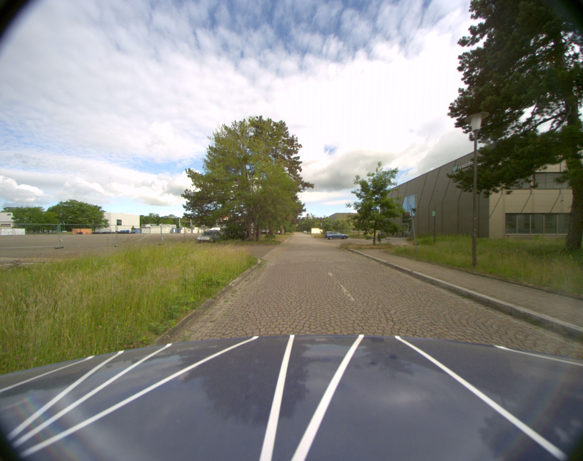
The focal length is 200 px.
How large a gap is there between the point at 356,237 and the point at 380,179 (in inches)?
956

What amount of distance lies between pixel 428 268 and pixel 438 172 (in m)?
25.8

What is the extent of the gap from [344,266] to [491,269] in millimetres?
5120

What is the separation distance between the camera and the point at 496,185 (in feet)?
32.6

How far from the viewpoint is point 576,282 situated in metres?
5.20

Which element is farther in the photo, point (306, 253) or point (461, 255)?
point (306, 253)

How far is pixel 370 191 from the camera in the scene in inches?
722

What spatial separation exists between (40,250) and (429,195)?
4245 centimetres

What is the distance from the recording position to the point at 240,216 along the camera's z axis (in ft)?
89.6

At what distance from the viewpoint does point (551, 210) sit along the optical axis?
2030 centimetres

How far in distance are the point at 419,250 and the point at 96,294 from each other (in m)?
13.0

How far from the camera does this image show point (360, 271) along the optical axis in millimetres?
8722

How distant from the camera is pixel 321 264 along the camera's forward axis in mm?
10173

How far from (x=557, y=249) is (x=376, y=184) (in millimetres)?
11252

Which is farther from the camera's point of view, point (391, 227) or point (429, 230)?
point (429, 230)

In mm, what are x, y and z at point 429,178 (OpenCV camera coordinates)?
(20183, -8048, 30273)

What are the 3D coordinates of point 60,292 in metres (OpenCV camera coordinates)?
(-3.66, 0.94, 3.23)

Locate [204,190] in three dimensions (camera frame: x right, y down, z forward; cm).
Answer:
(-1048, -495, 2428)

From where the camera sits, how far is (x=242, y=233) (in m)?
24.2

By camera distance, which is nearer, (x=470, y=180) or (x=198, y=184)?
(x=470, y=180)

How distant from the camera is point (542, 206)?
20.3 meters

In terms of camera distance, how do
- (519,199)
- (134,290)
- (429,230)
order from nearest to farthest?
1. (134,290)
2. (519,199)
3. (429,230)

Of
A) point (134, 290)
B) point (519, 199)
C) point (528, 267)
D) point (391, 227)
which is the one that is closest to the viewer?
point (134, 290)
